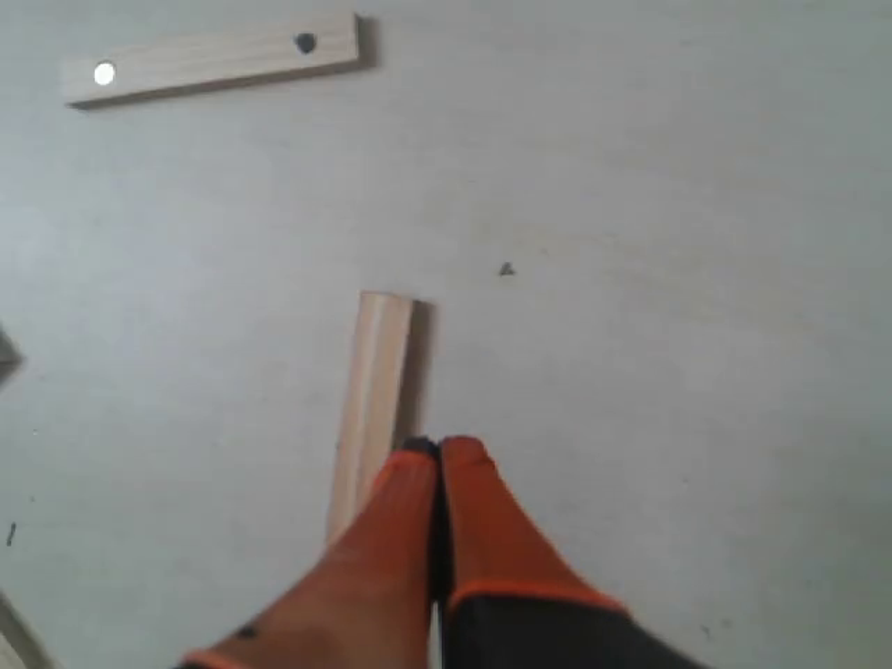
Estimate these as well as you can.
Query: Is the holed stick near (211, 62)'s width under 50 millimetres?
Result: Yes
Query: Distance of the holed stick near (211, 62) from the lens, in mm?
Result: About 240 millimetres
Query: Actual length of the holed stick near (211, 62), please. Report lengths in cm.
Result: About 11 centimetres
